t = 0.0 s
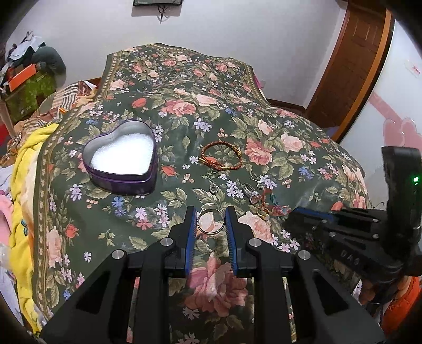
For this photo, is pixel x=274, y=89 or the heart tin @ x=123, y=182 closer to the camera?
heart tin @ x=123, y=182

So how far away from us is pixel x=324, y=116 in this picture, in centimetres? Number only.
162.4

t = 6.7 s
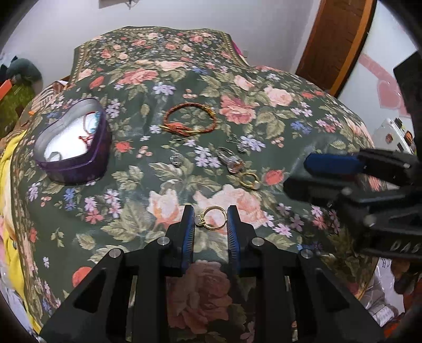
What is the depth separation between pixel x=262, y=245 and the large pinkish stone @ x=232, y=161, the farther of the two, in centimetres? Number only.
8.9

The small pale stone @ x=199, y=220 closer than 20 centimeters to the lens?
Yes.

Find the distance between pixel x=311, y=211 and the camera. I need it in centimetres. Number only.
12.5

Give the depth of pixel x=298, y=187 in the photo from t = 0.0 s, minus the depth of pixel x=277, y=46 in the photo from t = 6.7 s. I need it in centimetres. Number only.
-122.6

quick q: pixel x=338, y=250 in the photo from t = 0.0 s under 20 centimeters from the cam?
Yes.

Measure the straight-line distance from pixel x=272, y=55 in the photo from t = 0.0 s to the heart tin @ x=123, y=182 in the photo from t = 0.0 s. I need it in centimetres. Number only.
190.5

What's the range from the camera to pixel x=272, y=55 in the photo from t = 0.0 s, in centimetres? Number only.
136.0

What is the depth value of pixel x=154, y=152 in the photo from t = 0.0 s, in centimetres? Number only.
17.8

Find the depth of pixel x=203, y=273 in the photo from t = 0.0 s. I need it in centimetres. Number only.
12.8

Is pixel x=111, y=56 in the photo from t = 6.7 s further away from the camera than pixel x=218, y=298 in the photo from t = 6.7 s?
Yes.

